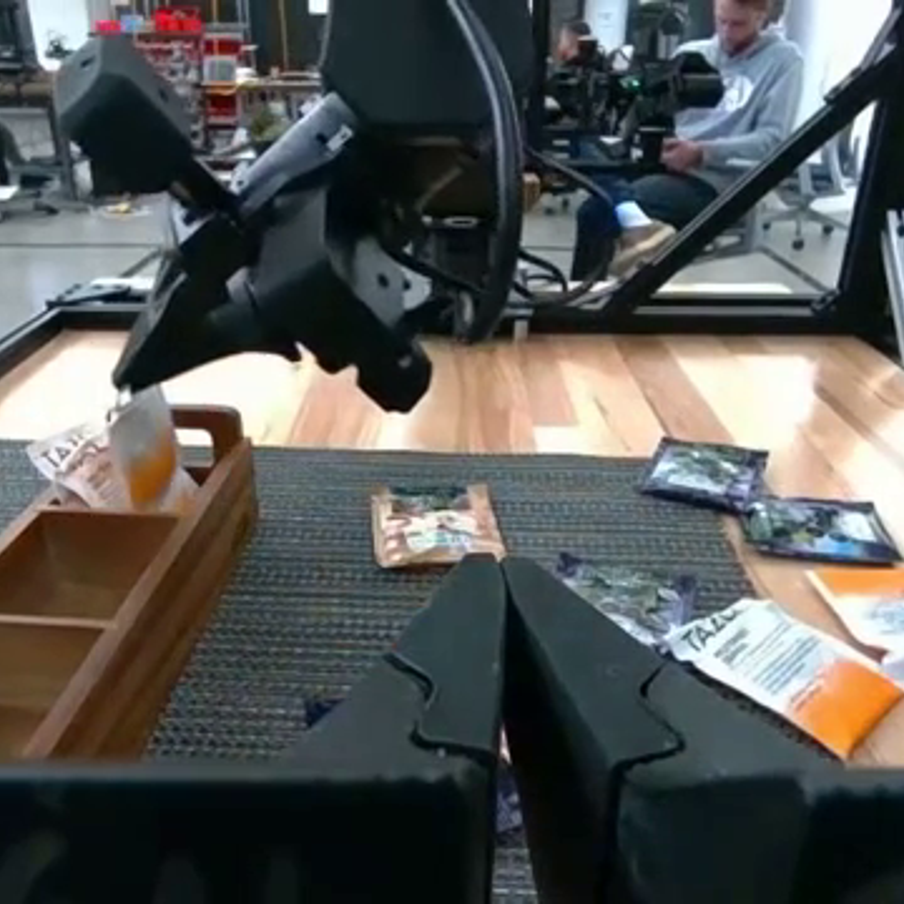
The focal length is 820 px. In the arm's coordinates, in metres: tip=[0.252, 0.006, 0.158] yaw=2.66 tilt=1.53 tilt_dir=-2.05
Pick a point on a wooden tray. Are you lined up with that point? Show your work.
Wooden tray: pixel (6, 626)
Going straight down, the gripper lands: below the image
Gap right in the image: about -0.172 m
Gap up in the image: about 0.159 m
Image right, in the arm's axes = (cos(yaw), sin(yaw)) = (cos(2.66), sin(2.66)) = (-0.886, 0.463)
Image up, in the arm's axes = (-sin(yaw), cos(yaw)) = (-0.463, -0.886)
Move = gap right * image right + gap up * image up = -0.172 * (-0.886, 0.463) + 0.159 * (-0.463, -0.886) = (0.079, -0.221) m
Goal = tip + move = (0.252, 0.006) + (0.079, -0.221) = (0.331, -0.215) m
Length of the move = sqrt(0.079^2 + (-0.221)^2) = 0.235 m
Lined up (within 0.02 m)? 0.235 >= 0.02, so no
